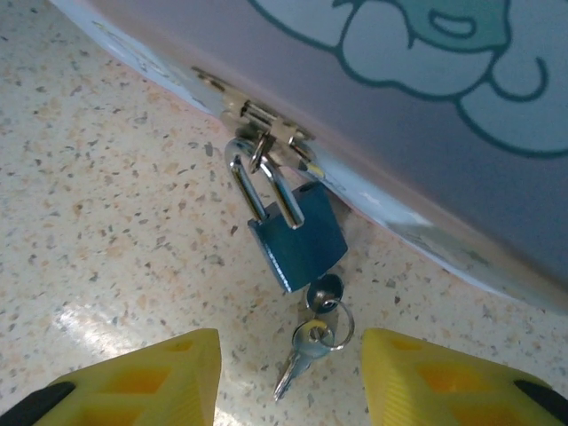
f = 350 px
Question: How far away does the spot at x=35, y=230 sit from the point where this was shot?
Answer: About 12.4 centimeters from the camera.

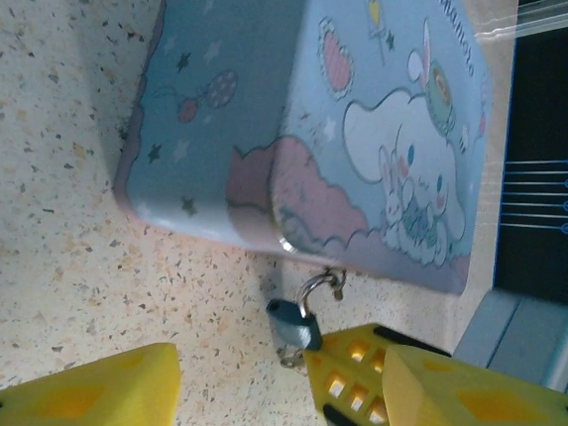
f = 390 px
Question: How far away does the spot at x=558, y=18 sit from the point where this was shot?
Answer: About 66.4 centimeters from the camera.

